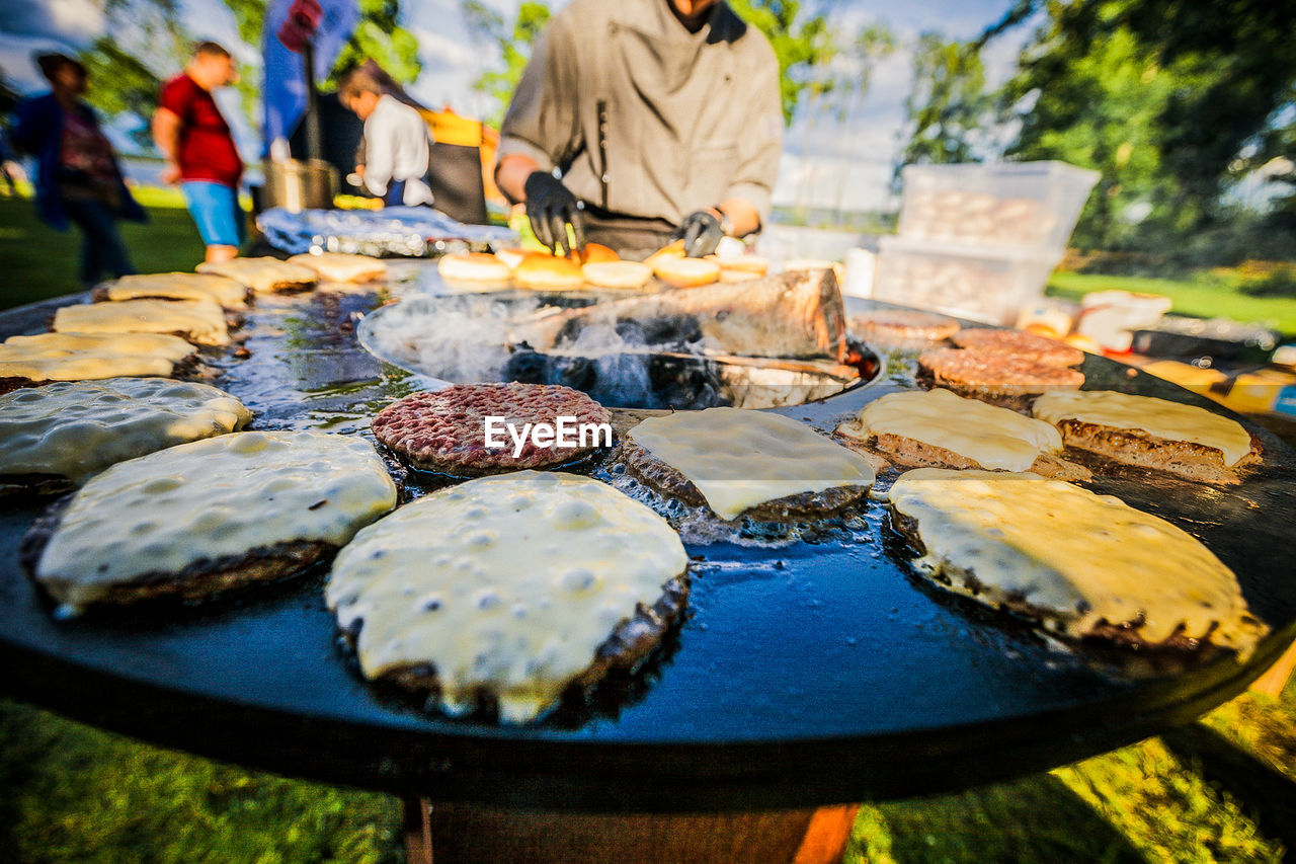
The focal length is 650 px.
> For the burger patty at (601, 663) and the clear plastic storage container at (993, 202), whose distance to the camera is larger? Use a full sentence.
Of the burger patty at (601, 663) and the clear plastic storage container at (993, 202), the camera is farther from the clear plastic storage container.
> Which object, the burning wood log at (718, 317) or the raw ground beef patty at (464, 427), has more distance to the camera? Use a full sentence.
In terms of distance to the camera, between the burning wood log at (718, 317) and the raw ground beef patty at (464, 427) the larger belongs to the burning wood log.
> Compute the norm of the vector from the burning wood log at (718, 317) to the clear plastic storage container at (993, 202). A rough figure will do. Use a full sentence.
A straight line from the burning wood log at (718, 317) to the clear plastic storage container at (993, 202) would be 1164 mm long.
